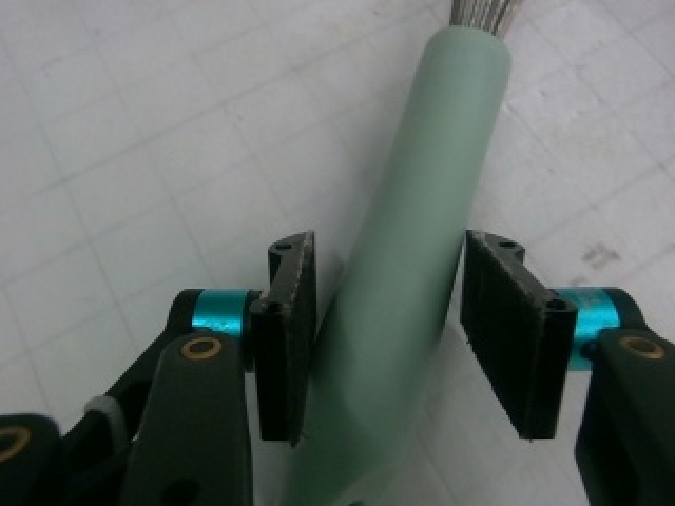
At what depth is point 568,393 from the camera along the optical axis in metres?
0.096

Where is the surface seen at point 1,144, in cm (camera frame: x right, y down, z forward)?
(-9.5, -3.1, 13.0)

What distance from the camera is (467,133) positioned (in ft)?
0.290

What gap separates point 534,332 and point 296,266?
0.038m

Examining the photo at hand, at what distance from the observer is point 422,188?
86 millimetres

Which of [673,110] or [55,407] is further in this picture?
[673,110]

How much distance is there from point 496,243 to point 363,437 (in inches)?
1.64

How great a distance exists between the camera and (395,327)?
7.8 centimetres

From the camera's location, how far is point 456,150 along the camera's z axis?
8.7cm

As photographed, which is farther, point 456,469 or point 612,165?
point 612,165

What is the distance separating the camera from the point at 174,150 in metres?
0.128

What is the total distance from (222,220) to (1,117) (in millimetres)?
74

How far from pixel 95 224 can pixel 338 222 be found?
6.4 centimetres

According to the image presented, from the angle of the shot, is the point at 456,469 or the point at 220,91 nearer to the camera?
the point at 456,469

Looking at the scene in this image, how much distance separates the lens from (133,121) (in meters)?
0.131

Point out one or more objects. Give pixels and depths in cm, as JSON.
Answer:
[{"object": "green handle", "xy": [414, 262], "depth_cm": 8.1}]

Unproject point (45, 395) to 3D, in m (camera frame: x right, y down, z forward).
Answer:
(-0.069, 0.034, 0.109)

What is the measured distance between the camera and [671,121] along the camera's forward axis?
12.8 centimetres
